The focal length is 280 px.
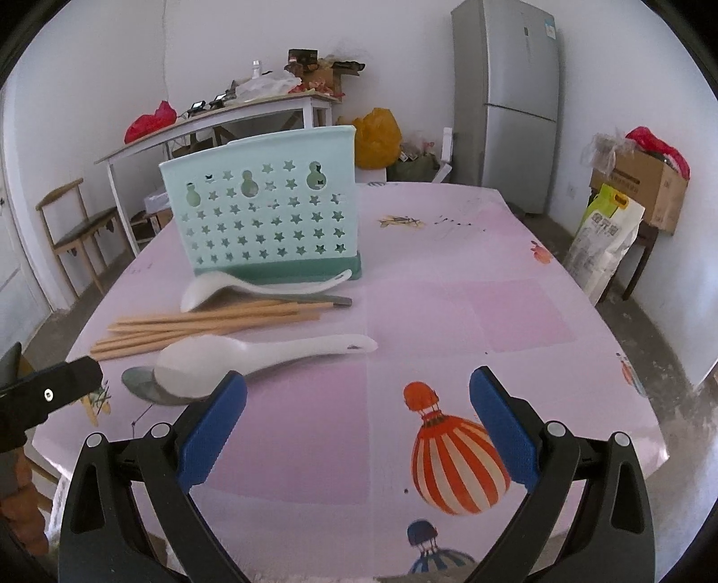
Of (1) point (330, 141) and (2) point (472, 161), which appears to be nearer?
(1) point (330, 141)

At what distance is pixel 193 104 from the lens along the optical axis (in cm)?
120.0

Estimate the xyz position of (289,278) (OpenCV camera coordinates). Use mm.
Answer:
(-73, -18, 292)

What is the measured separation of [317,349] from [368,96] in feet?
7.035

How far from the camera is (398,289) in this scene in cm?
29.4

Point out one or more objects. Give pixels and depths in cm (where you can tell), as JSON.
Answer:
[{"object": "wooden chair", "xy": [76, 224]}, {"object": "bag", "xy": [606, 238]}, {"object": "grey fridge", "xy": [507, 99], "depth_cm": 116.2}]

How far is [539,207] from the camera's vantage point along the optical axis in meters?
1.600

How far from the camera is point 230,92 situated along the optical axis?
107.3 cm

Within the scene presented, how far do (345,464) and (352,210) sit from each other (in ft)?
0.702

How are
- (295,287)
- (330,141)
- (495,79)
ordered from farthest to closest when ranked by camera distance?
1. (495,79)
2. (295,287)
3. (330,141)

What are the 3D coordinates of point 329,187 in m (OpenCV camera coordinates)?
(-0.025, -0.098, 0.237)

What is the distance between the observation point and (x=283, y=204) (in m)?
0.241

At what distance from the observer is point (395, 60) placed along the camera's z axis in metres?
1.493

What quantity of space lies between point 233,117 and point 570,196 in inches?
78.36

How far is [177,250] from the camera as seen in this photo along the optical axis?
40.0 cm

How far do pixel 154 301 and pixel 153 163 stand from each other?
2257mm

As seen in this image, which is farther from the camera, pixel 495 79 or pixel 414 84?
pixel 414 84

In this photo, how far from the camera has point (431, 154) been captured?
5.966 ft
